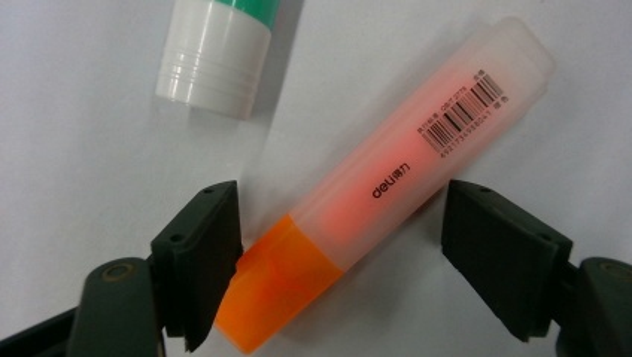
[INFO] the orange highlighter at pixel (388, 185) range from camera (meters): 0.09
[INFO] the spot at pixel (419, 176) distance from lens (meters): 0.09
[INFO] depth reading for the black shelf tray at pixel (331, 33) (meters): Can't see any black shelf tray
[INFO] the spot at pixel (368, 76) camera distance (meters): 0.10
